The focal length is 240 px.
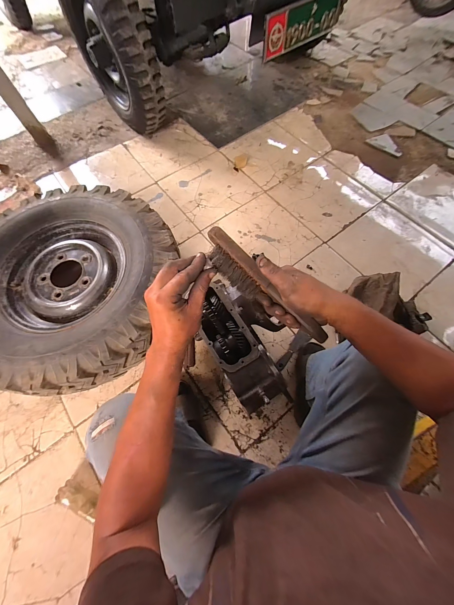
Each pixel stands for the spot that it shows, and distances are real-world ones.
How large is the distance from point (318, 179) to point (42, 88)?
1.92 m

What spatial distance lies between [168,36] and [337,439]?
1747 millimetres

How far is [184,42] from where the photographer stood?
1149 mm

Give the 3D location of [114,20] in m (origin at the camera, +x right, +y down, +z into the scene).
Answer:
(-0.420, -1.056, 0.886)

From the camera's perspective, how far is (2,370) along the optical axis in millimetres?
674

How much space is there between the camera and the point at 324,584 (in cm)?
20.1

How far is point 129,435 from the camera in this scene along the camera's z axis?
0.31 meters

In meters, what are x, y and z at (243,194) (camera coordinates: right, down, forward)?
(0.081, -0.533, 1.172)

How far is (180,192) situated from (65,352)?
0.89 meters

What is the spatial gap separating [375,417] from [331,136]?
1.49 meters

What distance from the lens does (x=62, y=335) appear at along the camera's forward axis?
0.71 m

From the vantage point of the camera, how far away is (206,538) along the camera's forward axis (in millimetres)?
386

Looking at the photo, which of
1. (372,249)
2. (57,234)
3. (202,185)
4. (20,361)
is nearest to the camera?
(20,361)

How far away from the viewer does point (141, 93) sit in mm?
1054

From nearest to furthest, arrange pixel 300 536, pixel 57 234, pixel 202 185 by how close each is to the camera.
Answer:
pixel 300 536, pixel 57 234, pixel 202 185

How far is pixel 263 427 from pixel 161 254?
2.202 feet

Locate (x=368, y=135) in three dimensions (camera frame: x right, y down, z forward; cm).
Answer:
(78.9, -93.1, 132.3)

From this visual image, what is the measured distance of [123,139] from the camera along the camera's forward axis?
4.453ft

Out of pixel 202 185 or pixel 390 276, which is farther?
pixel 202 185

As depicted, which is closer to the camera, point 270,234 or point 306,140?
point 270,234

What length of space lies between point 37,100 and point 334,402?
93.26 inches

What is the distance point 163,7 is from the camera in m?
1.05
